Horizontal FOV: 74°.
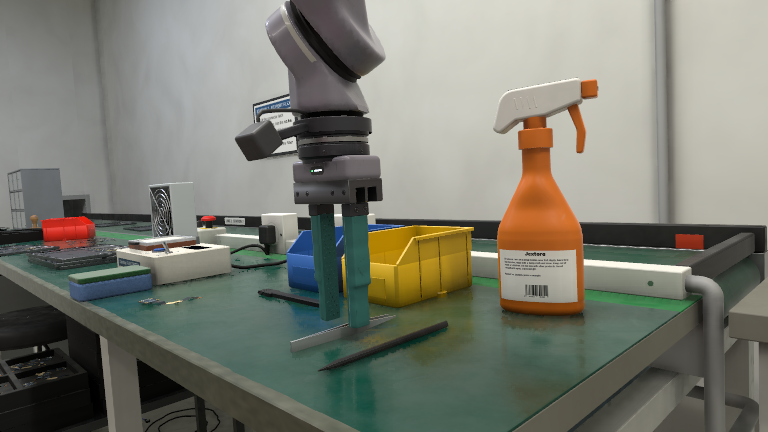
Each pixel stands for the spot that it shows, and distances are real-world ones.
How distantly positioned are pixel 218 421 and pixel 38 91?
2.735 meters

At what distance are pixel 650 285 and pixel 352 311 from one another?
0.325 meters

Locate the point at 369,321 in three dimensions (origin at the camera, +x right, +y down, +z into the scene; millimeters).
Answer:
(-13, 94, 449)

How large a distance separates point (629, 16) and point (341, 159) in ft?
3.052

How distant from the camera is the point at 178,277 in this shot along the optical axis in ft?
2.571

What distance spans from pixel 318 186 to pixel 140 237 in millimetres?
1461

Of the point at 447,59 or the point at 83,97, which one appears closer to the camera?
the point at 447,59

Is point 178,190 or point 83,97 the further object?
point 83,97

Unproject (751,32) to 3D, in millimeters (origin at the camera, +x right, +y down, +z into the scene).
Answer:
(668, -333, 919)

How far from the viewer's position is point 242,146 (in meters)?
0.387

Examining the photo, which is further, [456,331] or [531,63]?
[531,63]

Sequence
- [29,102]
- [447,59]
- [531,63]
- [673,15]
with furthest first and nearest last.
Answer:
[29,102] → [447,59] → [531,63] → [673,15]

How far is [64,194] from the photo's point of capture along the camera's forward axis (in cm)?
349.5

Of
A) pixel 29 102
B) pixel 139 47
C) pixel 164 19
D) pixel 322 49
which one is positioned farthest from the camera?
pixel 29 102

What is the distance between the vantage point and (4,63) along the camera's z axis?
3.257 m

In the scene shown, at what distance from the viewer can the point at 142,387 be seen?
1.152 m

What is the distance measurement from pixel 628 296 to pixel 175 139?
2.715m

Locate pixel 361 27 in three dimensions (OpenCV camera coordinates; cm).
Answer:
(-1.9, -15.6, 41.9)

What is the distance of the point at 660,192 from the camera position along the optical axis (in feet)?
3.383

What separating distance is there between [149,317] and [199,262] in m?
0.237

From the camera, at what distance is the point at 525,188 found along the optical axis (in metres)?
0.493

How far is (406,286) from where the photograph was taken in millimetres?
555

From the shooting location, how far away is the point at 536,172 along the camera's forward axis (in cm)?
49.0
